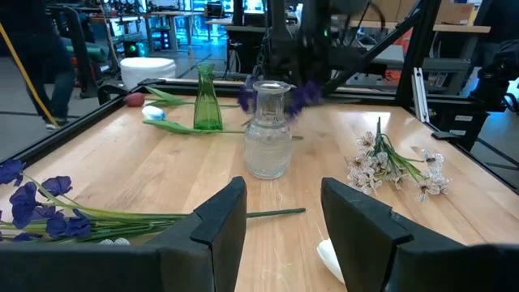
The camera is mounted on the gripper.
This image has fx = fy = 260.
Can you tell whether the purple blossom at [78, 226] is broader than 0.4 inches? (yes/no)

Yes.

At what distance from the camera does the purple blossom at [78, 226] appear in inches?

9.4

